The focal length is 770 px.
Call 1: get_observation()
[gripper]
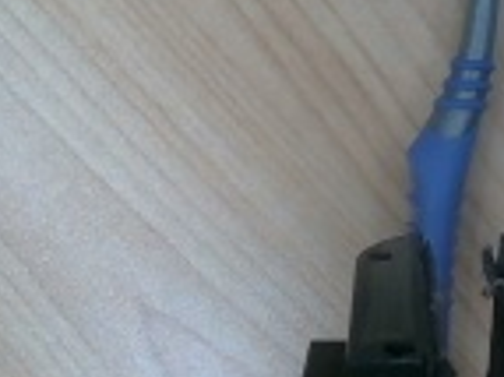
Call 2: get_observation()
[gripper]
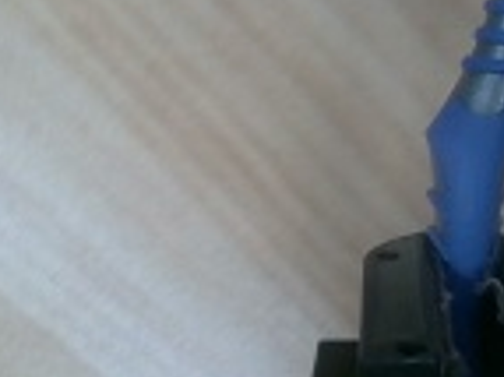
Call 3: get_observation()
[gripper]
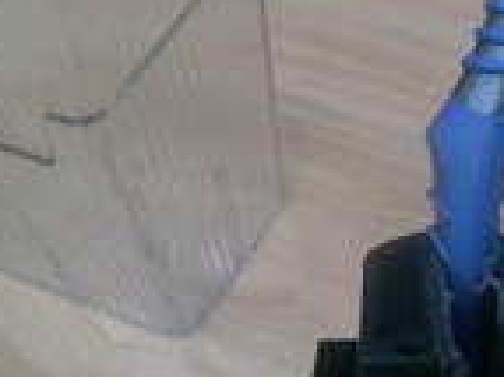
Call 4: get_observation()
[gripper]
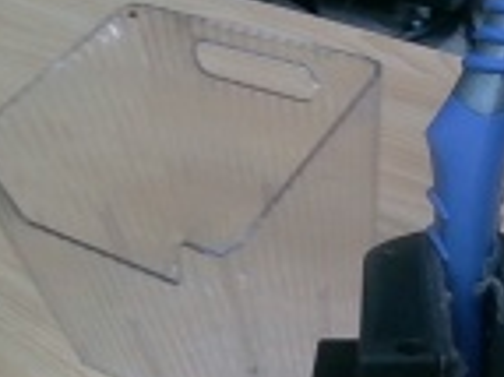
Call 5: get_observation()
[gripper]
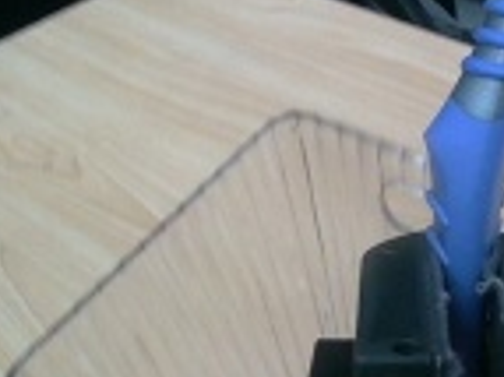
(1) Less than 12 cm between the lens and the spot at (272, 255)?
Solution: no
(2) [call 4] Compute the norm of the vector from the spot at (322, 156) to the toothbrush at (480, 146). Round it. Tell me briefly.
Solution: Close to 14 cm.
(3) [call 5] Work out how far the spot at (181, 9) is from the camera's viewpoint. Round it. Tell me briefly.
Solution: The spot at (181, 9) sits about 51 cm away.
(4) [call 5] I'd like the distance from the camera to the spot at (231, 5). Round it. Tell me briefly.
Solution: 50 cm or so.
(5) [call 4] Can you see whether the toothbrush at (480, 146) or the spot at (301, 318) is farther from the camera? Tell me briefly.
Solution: That's the spot at (301, 318).
